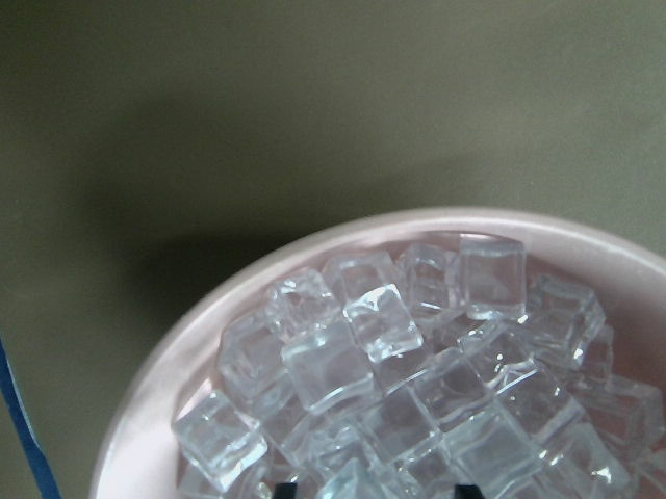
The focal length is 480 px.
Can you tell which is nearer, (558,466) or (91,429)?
(558,466)

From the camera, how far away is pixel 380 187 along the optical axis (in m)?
0.213

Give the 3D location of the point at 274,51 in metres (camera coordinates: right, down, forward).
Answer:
(-0.026, -0.084, 0.206)

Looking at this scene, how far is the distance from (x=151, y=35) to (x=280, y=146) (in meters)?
0.072

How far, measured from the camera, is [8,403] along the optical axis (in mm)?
237

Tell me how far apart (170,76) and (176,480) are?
164 mm

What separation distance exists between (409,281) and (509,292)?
0.108 feet

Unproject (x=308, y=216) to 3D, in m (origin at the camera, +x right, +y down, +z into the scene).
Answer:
(-0.012, -0.014, 0.217)

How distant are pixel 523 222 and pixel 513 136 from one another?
0.350 ft

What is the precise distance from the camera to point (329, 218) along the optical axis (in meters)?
0.216

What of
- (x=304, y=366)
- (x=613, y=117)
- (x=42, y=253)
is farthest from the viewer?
(x=42, y=253)

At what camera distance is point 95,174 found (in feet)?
0.715

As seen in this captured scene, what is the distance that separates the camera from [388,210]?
0.215 meters

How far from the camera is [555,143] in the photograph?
8.15 inches

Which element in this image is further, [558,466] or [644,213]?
[644,213]

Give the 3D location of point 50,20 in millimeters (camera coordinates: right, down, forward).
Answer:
(-123, -99, 208)

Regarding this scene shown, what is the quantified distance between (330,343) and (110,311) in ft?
0.406

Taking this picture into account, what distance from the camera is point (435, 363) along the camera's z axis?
165 mm

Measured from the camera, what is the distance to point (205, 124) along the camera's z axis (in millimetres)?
212

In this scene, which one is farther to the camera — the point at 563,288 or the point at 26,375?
the point at 26,375

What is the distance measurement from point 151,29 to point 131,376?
16.0 centimetres

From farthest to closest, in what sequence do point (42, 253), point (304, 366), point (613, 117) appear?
point (42, 253)
point (613, 117)
point (304, 366)

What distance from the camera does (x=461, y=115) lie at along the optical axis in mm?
207
